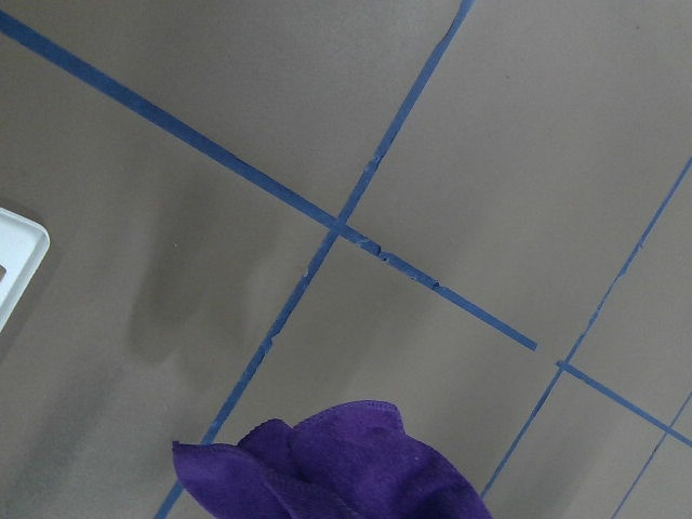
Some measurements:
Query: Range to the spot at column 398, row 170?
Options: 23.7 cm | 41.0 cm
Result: 41.0 cm
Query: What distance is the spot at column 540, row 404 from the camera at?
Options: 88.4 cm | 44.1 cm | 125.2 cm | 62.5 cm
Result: 62.5 cm
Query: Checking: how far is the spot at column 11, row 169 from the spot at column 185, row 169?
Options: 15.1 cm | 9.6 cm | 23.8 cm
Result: 9.6 cm
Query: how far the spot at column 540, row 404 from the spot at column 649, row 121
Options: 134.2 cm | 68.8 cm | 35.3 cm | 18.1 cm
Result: 35.3 cm
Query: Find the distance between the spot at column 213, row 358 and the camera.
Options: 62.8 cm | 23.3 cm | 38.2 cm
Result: 38.2 cm
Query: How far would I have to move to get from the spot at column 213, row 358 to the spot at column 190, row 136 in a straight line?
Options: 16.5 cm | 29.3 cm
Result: 16.5 cm
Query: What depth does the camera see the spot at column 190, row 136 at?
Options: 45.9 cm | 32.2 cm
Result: 32.2 cm
